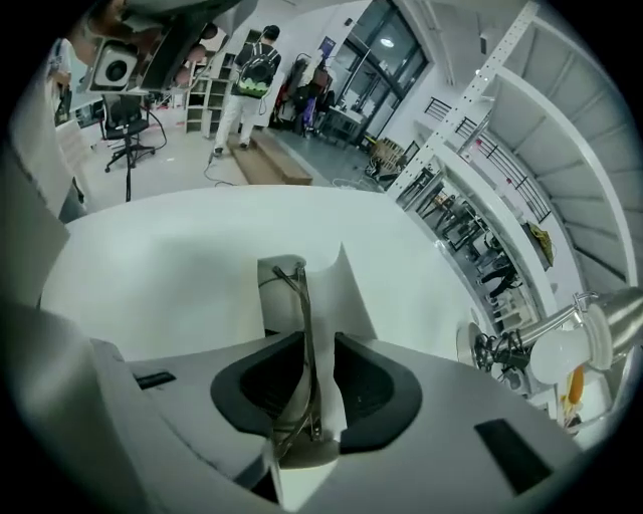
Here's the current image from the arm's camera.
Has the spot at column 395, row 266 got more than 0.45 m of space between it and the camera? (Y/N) N
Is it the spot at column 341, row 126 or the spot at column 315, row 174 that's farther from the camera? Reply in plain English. The spot at column 341, row 126 sits farther back.
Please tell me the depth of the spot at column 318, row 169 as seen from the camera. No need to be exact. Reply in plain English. Estimated at 1.8 m.
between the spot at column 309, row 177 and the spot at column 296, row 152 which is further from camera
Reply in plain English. The spot at column 296, row 152 is further away.
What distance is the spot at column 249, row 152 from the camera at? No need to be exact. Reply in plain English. 1.7 m or so.
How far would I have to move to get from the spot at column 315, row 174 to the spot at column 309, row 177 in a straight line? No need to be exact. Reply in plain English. Just about 0.2 m.
